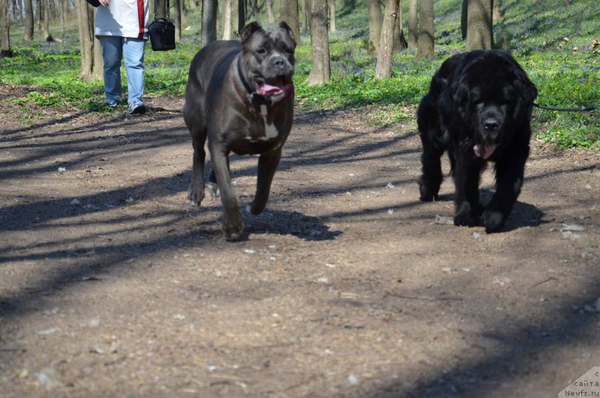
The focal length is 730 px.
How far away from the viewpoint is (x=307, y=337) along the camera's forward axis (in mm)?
3824

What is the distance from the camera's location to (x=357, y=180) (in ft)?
27.3

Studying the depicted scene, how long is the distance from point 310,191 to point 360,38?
2979 cm

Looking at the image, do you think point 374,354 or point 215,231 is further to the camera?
point 215,231

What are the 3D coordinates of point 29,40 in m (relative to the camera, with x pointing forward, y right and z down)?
(41.12, -15.28, -8.97)

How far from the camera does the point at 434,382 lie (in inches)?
131

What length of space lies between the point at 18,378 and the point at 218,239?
257 cm

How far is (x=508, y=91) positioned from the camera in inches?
219

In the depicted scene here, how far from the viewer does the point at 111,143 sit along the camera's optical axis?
1031 cm

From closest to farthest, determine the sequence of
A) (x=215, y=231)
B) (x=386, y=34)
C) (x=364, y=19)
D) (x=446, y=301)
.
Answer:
(x=446, y=301), (x=215, y=231), (x=386, y=34), (x=364, y=19)

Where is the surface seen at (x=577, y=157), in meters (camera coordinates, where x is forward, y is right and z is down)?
(9.15, 3.49, -0.52)

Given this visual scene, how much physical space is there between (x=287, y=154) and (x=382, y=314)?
5.94 m

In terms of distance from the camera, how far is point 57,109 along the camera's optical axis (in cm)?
1340

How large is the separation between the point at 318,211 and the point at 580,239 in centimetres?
235

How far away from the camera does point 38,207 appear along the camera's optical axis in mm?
6602

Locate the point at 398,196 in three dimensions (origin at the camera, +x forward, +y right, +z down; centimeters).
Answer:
(759, 103, -3)

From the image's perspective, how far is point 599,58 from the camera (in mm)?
16906

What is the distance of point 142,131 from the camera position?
37.1 ft

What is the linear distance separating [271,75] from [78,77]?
14.9 metres

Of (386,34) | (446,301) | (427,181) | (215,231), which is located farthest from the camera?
(386,34)

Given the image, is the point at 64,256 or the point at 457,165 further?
the point at 457,165

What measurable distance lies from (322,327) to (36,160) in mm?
6352
